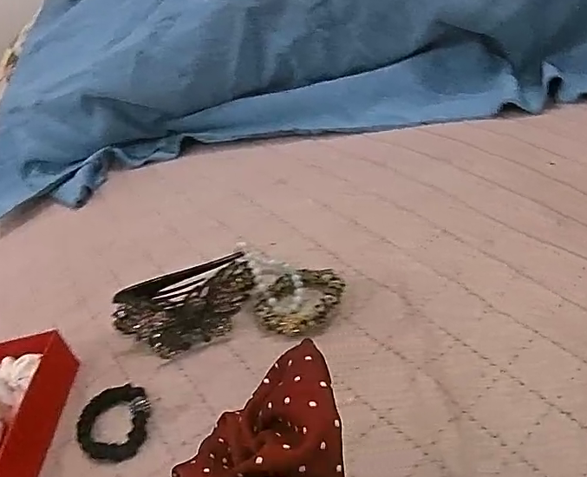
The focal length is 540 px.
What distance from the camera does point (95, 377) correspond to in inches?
13.55

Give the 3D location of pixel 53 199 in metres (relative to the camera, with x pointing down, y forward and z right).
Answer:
(-0.064, 0.656, -0.313)

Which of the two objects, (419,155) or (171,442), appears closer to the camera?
(171,442)

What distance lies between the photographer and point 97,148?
2.151 feet

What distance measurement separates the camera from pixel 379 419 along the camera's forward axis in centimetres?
25.5

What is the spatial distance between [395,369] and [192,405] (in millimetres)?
120

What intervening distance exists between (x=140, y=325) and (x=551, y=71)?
17.91 inches

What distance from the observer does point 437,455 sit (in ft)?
0.750

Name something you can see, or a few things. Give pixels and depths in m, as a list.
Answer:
- tray (24, 461): 0.272 m
- red dotted scrunchie (271, 431): 0.129 m

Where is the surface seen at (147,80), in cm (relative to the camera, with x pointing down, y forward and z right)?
(-19.5, 60.1, -16.6)

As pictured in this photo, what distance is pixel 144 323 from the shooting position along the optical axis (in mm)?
340

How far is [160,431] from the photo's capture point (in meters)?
0.288

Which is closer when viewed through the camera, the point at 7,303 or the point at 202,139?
the point at 7,303

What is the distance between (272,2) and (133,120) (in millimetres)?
235

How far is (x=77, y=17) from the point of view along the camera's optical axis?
745 millimetres

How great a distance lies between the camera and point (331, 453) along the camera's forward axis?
0.123m

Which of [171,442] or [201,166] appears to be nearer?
[171,442]

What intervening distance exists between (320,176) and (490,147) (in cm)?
15.3
